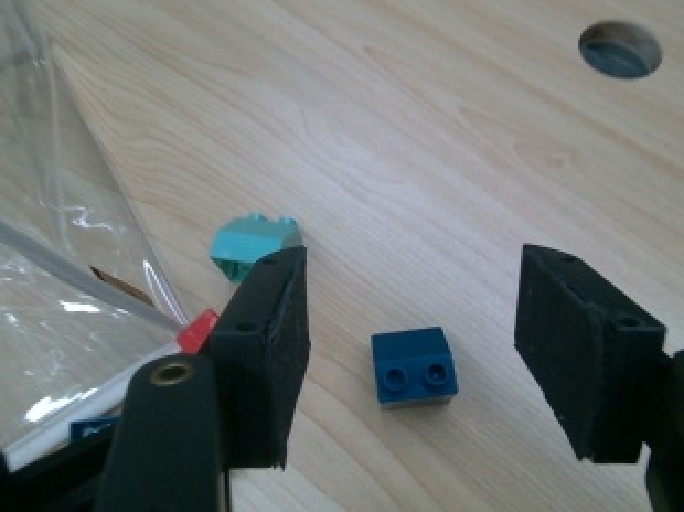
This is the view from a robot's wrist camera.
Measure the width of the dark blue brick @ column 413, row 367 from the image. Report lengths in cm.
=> ~3.1 centimetres
